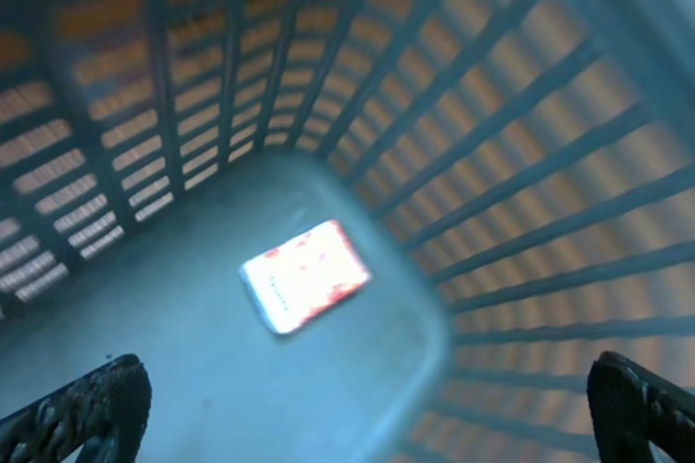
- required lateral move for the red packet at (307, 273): left
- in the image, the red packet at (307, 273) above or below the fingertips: above
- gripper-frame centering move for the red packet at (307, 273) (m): left: 0.04 / down: 0.09
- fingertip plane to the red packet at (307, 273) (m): 0.18
